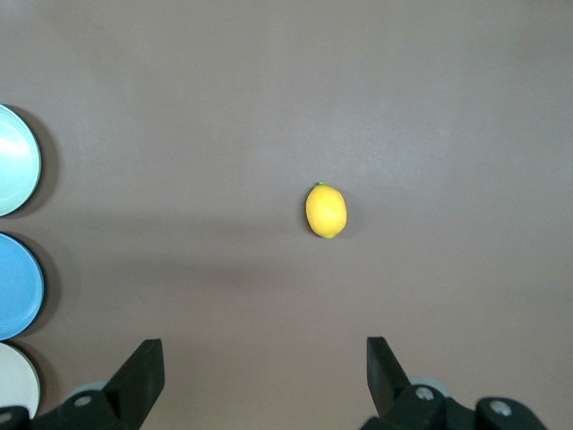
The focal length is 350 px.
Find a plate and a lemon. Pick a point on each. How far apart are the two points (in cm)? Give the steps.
Plate: pixel (21, 160), depth ≈ 58.7 cm
Lemon: pixel (325, 201), depth ≈ 54.4 cm
Gap in the image plane ≈ 52.1 cm
Depth gap = 58.7 - 54.4 = 4.3 cm
Straight-line distance = √(gap in the image plane² + depth gap²) = √(52.1² + 4.3²) = 52.3 cm
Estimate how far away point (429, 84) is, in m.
0.567
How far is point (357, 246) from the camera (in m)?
0.604
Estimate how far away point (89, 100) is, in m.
0.585
